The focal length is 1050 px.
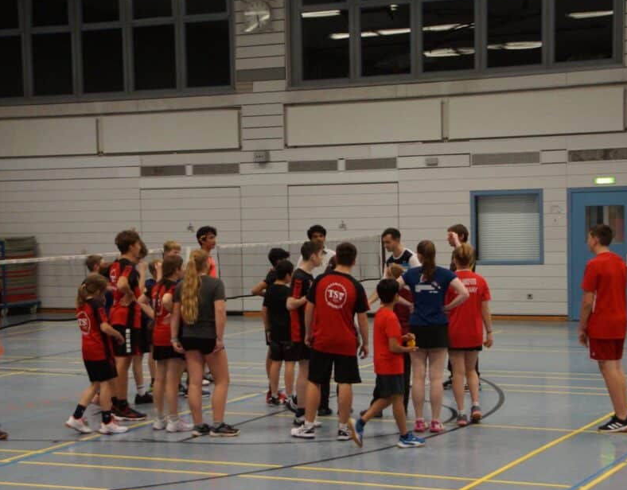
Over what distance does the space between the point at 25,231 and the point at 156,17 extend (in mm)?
5908

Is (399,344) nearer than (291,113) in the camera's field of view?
Yes

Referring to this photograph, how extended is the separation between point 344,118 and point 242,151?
7.95ft

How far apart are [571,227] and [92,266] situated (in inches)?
479

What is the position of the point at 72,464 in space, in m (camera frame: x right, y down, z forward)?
(-2.04, 1.86, 8.82)

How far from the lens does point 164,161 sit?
2377 cm

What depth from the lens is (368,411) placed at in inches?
361

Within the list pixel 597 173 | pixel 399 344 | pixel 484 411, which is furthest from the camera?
pixel 597 173

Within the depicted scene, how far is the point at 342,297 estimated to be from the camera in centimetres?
937

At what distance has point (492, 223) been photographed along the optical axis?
2175 cm

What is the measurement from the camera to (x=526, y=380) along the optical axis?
43.2 feet

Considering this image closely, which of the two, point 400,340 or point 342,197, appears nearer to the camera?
point 400,340

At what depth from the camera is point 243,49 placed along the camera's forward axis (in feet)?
75.7

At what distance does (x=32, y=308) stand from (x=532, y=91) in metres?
12.3

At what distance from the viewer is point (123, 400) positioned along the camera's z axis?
11067 mm

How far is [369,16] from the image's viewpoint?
73.9 ft

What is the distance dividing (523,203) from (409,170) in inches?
95.8

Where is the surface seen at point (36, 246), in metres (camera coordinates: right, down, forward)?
(-6.57, 0.03, 24.82)

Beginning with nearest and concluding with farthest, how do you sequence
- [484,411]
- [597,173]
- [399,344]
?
[399,344], [484,411], [597,173]

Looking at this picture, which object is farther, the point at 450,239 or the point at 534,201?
the point at 534,201

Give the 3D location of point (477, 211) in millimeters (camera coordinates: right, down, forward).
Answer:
(3375, -697, 21779)

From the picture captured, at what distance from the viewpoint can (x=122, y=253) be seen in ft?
35.7

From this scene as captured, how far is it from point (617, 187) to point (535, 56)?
3.15 metres
